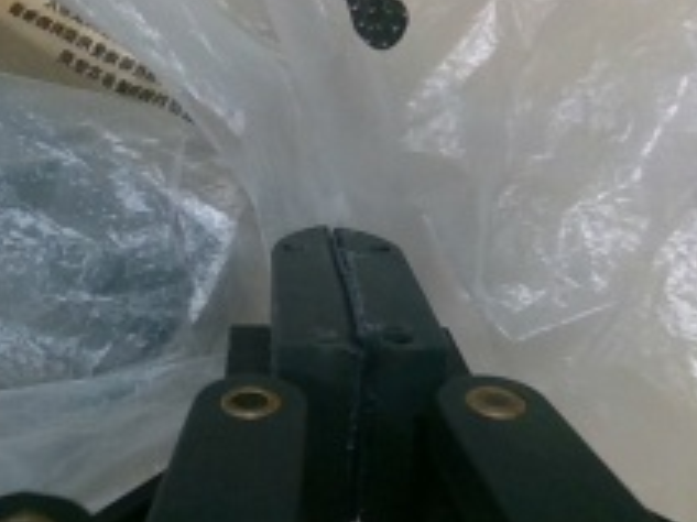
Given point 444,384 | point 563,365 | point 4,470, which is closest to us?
point 444,384

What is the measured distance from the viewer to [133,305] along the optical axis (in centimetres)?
12.2

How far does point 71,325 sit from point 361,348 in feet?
0.210

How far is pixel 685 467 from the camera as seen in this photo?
0.136 metres

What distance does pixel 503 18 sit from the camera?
0.154 metres

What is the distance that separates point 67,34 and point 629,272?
11.5cm

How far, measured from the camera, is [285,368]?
0.256ft

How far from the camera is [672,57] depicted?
15.7 centimetres

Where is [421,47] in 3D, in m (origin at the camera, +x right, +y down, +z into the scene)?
(0.014, -0.043, 0.146)

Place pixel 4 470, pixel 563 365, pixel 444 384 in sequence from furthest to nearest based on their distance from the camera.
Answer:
pixel 563 365
pixel 4 470
pixel 444 384

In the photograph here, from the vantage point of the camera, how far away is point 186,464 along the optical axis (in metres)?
0.062

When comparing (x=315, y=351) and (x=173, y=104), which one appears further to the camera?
(x=173, y=104)

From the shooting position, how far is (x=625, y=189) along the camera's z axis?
5.81 inches

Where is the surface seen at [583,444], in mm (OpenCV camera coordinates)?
(21, 17, 68)

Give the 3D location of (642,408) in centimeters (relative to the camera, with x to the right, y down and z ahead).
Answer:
(5.3, 2.7, 13.9)

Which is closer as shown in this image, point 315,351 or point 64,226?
point 315,351

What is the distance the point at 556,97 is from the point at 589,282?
38mm

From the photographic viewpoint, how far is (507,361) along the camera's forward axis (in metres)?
0.142

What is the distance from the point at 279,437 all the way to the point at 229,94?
7.4cm

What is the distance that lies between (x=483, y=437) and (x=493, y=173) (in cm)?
8.5

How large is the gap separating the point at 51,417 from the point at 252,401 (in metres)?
0.060

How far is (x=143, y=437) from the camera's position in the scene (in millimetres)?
116

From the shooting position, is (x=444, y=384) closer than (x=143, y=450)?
Yes
